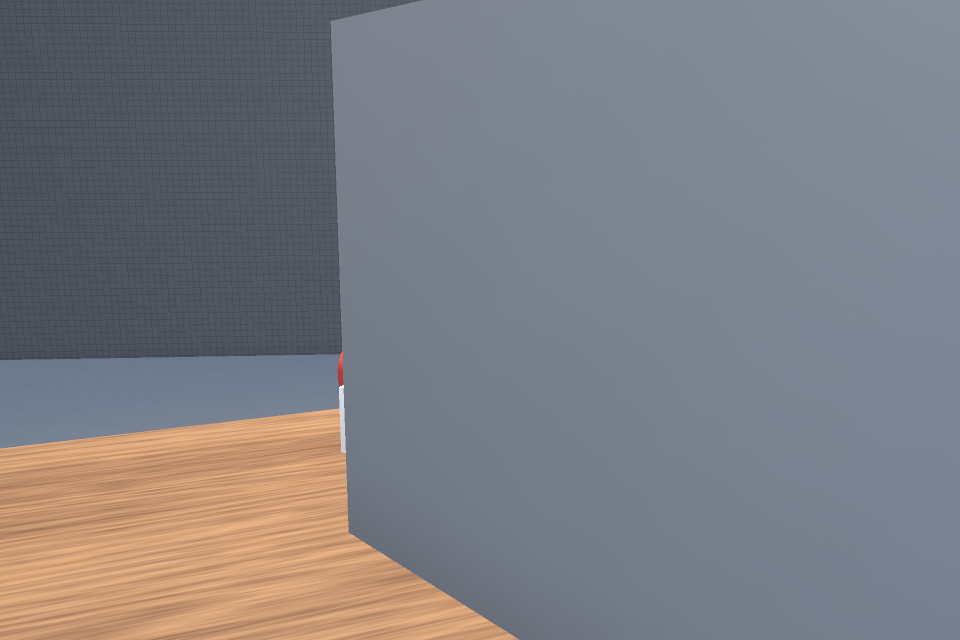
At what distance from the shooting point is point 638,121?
22.7 cm

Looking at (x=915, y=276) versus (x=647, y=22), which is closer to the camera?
(x=915, y=276)

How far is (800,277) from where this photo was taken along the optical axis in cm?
19.7

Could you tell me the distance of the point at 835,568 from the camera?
20.0 cm

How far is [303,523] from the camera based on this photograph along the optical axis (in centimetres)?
38.7

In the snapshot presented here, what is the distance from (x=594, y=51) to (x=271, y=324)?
345.4cm

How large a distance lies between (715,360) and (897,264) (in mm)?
53

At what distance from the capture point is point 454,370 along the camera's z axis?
0.303 metres

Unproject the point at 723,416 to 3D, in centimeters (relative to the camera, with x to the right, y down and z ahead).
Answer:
(6.4, 2.5, 21.8)

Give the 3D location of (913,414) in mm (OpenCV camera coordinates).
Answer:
(94, 20, 181)

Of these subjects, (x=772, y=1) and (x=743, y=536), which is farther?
(x=743, y=536)

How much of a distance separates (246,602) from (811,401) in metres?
0.225

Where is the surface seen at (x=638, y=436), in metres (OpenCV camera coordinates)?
(0.046, 0.034, 0.241)

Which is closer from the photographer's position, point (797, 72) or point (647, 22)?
point (797, 72)

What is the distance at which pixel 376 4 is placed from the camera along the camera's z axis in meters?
3.338

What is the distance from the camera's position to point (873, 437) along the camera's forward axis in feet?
0.619

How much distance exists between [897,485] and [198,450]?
39.3cm

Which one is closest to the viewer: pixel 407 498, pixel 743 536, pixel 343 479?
pixel 743 536

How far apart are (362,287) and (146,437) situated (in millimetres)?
239

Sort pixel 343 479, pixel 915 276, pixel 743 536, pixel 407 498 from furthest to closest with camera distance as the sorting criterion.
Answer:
pixel 343 479 → pixel 407 498 → pixel 743 536 → pixel 915 276

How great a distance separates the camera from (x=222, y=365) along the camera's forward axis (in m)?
3.422

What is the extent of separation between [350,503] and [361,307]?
0.092 metres

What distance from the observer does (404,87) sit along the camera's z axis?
30.4 cm
